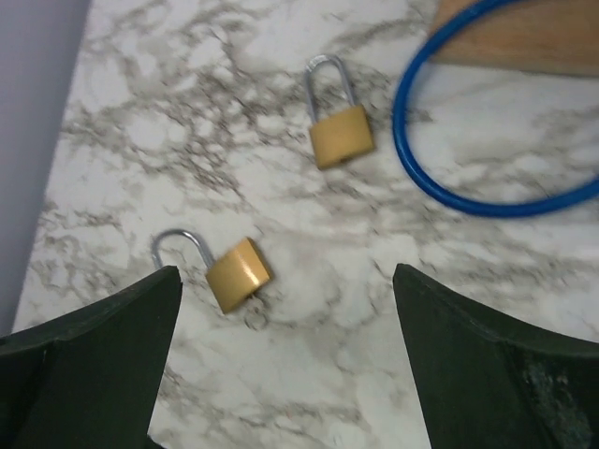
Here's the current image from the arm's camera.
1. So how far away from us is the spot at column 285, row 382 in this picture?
34.5 centimeters.
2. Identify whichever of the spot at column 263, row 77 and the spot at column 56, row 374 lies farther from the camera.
Probably the spot at column 263, row 77.
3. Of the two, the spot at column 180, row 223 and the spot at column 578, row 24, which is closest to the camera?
The nearer one is the spot at column 578, row 24.
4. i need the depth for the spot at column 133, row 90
49.9 centimeters from the camera.
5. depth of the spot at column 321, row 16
Estimated at 38.3 centimeters.
